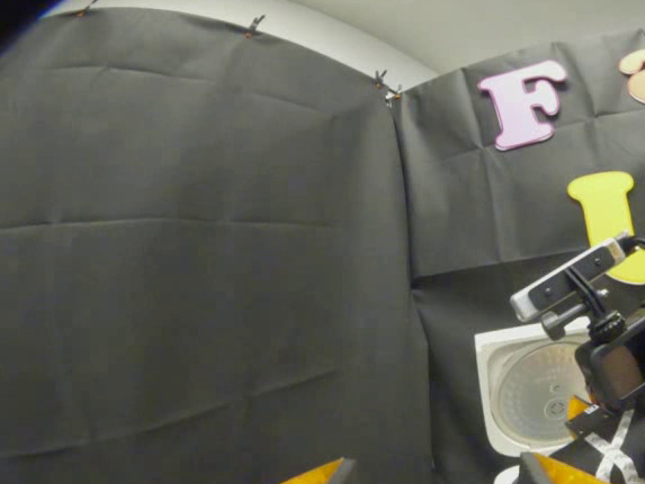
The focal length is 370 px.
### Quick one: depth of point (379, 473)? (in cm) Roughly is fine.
84

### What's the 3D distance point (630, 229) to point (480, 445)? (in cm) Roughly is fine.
91

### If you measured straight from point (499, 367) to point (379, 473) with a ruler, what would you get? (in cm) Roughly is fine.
65

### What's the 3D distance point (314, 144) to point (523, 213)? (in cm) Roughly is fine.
68

